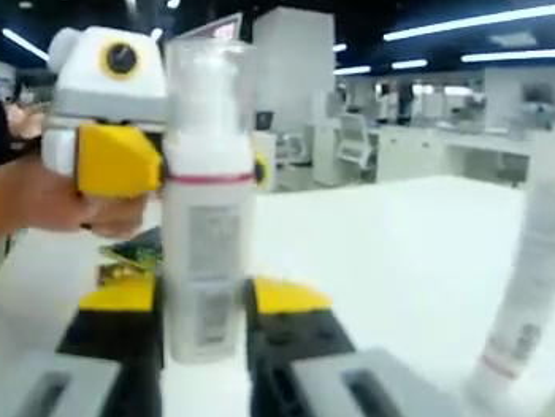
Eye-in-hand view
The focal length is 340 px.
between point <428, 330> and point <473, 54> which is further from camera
point <473, 54>
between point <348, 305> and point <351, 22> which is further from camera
point <351, 22>
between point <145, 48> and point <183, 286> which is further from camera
point <145, 48>
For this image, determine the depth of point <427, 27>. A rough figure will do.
445 centimetres
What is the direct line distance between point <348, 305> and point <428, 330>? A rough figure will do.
9 centimetres
